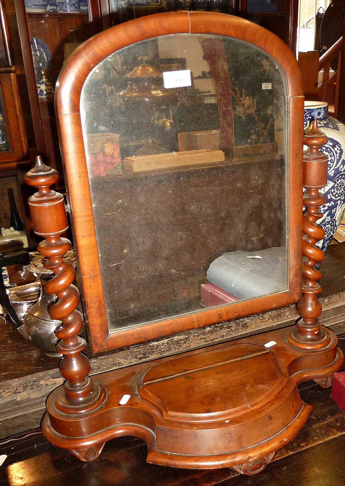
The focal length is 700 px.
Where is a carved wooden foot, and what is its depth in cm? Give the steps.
Pixel: (253, 465)
Edges: (237, 471), (272, 458)
Size in the image = √((272 − 237)² + (471 − 458)²) = 37 px
Actual size ≈ 6.7 cm
Depth = focal length × actual size / size in the image = 700 × 6.7 / 37 = 126.8 cm
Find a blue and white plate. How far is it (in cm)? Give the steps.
Pixel: (40, 53)
Edges: (34, 37), (47, 71)
Size in the image = √((47 − 34)² + (71 − 37)²) = 36 px
Actual size ≈ 11.8 cm
Depth = focal length × actual size / size in the image = 700 × 11.8 / 36 = 229.4 cm
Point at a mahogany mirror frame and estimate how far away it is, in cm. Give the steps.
Pixel: (82, 186)
Edges: (150, 340), (181, 11)
Size in the image = √((181 − 150)² + (340 − 11)²) = 330 px
Actual size ≈ 57.8 cm
Depth = focal length × actual size / size in the image = 700 × 57.8 / 330 = 122.6 cm
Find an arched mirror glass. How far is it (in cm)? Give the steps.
Pixel: (186, 175)
Edges: (184, 313), (189, 36)
Size in the image = √((189 − 184)² + (313 − 36)²) = 277 px
Actual size ≈ 51.0 cm
Depth = focal length × actual size / size in the image = 700 × 51.0 / 277 = 128.9 cm
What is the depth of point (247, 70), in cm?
127.4
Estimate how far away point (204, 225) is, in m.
1.336
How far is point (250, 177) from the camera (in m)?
1.346
